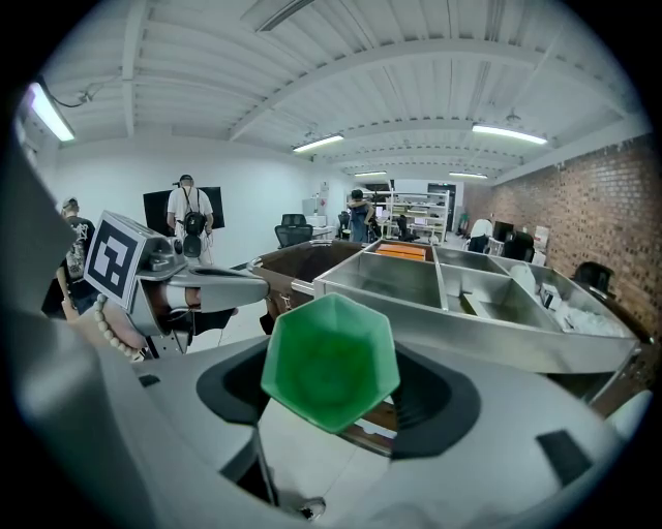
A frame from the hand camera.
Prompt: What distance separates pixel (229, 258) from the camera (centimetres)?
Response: The depth is 287.4cm.

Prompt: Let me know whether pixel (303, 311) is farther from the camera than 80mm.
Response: yes

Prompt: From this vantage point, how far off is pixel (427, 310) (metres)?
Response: Roughly 0.186m.

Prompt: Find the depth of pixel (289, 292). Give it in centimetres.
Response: 33.7cm or so.

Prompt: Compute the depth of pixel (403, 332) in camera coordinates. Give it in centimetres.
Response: Its depth is about 21.0cm.

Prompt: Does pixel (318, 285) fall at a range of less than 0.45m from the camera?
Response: yes

